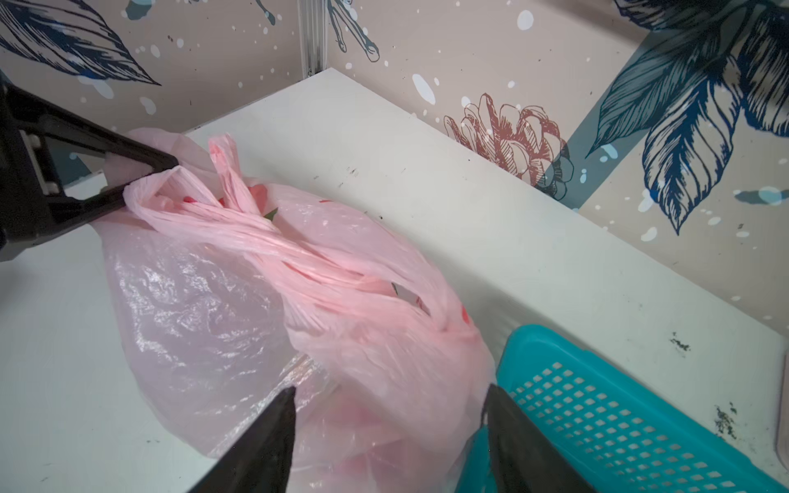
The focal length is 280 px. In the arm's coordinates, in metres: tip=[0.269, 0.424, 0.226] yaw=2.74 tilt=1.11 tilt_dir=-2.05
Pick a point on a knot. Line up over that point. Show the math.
Knot: at (265, 239)
Spot straight below the gripper: (358, 438)
Offset right in the image ≈ -0.064 m
Offset up in the image ≈ 0.073 m
Image right, in the arm's axes = (cos(yaw), sin(yaw)) = (cos(2.74), sin(2.74)) = (-0.920, 0.391)
Image up, in the arm's axes = (-sin(yaw), cos(yaw)) = (-0.391, -0.920)
Move = offset right × image right + offset up × image up = -0.064 × (-0.920, 0.391) + 0.073 × (-0.391, -0.920) = (0.030, -0.092) m
Target = tip + move = (0.269, 0.424) + (0.030, -0.092) = (0.299, 0.332) m
Length of the move = √(0.030² + (-0.092)²) = 0.097 m
Already lined up (within 0.02 m)? 0.097 ≥ 0.02, so no
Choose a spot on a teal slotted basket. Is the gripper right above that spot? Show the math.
Teal slotted basket: at (618, 390)
Spot straight below the gripper: (358, 438)
Offset right in the image ≈ 0.210 m
Offset up in the image ≈ 0.026 m
Image right, in the arm's axes = (cos(yaw), sin(yaw)) = (cos(2.74), sin(2.74)) = (-0.920, 0.391)
Image up, in the arm's axes = (-sin(yaw), cos(yaw)) = (-0.391, -0.920)
Move = offset right × image right + offset up × image up = 0.210 × (-0.920, 0.391) + 0.026 × (-0.391, -0.920) = (-0.203, 0.058) m
Target = tip + move = (0.269, 0.424) + (-0.203, 0.058) = (0.066, 0.482) m
Length of the move = √((-0.203)² + 0.058²) = 0.211 m
Lined up (within 0.02 m)? 0.211 ≥ 0.02, so no
